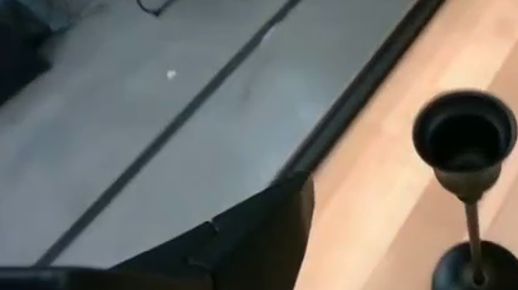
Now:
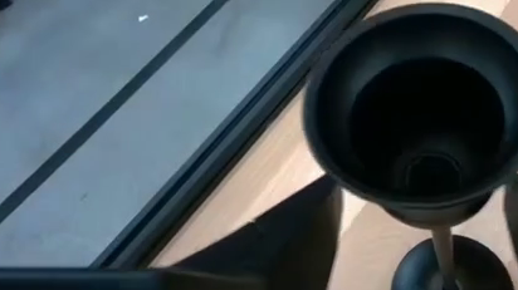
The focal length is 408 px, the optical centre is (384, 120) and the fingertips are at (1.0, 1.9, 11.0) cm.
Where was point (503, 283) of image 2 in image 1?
out of view
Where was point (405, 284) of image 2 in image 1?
[443, 280]
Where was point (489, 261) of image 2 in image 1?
[509, 258]
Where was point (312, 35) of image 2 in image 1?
[352, 90]
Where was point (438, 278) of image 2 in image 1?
[469, 269]
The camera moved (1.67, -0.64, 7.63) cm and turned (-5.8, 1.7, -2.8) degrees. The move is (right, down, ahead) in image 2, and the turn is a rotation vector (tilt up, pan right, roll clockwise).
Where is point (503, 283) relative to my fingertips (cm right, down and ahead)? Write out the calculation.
Same point in image 1: out of view, so can't triangulate
Depth by eye ≈ 22.3 cm
Right of the camera = (x - centre x) · depth / focal length = (503 - 384) · 22.3 / 408 = 6.5 cm
Down from the camera = (y - centre y) · depth / focal length = (283 - 120) · 22.3 / 408 = 8.9 cm
Offset = (right, down, depth) - fingertips = (6.5, 8.9, 22.3) - (1.0, 1.9, 11.0) = (5.5, 7.0, 11.3) cm
Would closing now pinch that exact spot? no
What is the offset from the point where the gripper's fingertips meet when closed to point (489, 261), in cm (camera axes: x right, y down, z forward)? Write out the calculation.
Same point in image 1: (509, 258)
Lens distortion: small
Corrected for the turn = (509, 258) rotated by (5.8, -1.7, 2.8) degrees = (487, 218)
Disparity in y = 218 - 261 = -43 px
Pixels from centre = 218 - 120 = 98 px
Depth = (focal length · move down - pixels from centre · move ahead) / disparity = (408 · (-0.64) - 98 · 7.63) / (-43) = (-261.12 - 747.74) / (-43) = -1008.86 / (-43) = 23.5 cm
Right of the camera = (x - centre x) · depth / focal length = (489 - 384) · 23.5 / 408 = 6.0 cm
Down from the camera = (y - centre y) · depth / focal length = (261 - 120) · 23.5 / 408 = 8.1 cm
Offset = (right, down, depth) - fingertips = (6.0, 8.1, 23.5) - (1.0, 1.9, 11.0) = (5.0, 6.2, 12.5) cm
Would closing now pinch that exact spot? no
